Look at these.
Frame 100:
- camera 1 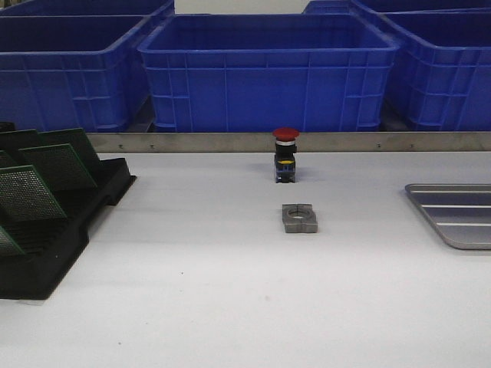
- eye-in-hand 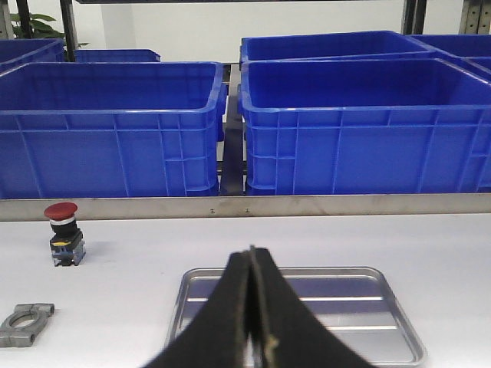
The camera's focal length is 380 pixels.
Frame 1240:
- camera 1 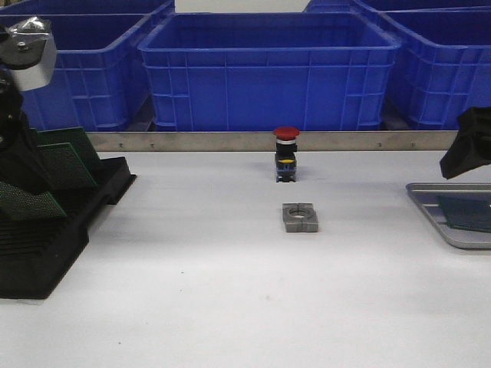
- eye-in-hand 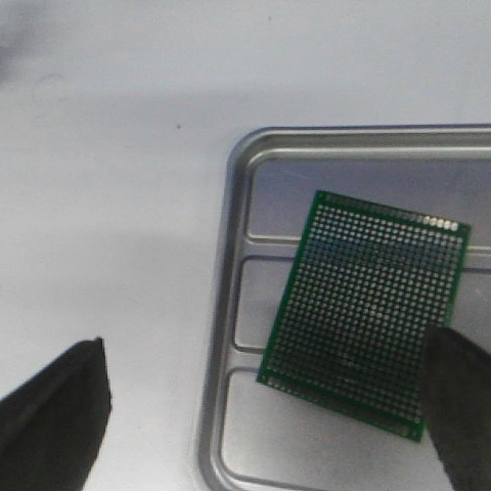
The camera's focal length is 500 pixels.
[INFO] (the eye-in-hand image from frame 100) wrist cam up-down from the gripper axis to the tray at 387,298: 0.205 metres down.
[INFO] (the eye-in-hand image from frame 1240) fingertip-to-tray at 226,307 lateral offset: 0.015 metres to the left.
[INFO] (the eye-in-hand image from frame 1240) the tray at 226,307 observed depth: 0.204 metres.
